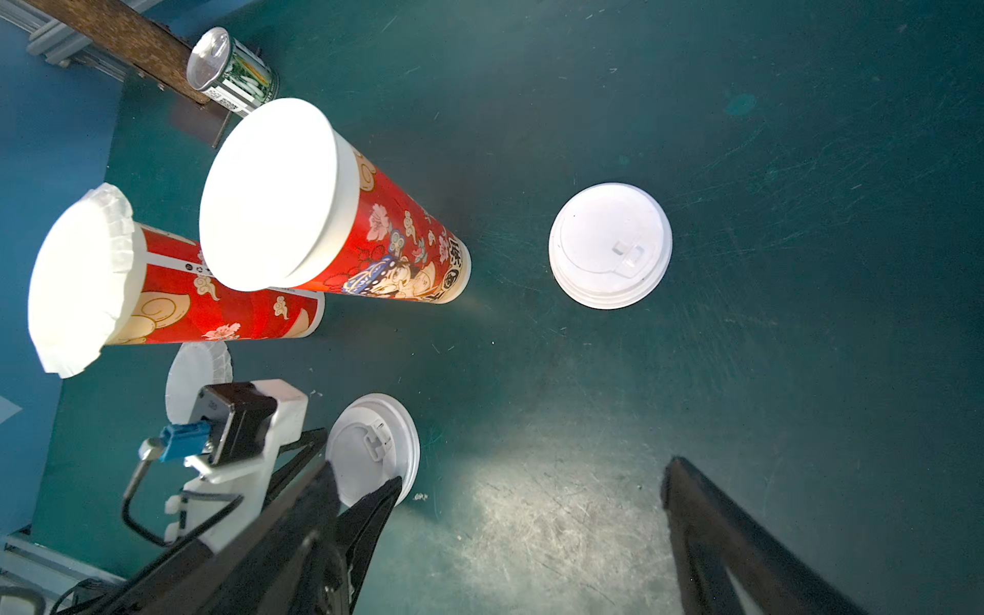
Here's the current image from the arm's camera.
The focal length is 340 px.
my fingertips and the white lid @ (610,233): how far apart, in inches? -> 8
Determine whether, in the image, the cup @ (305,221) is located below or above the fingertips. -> above
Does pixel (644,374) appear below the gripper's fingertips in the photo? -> no
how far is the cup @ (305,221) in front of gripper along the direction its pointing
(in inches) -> 3
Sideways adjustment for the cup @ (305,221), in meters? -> 0.08 left
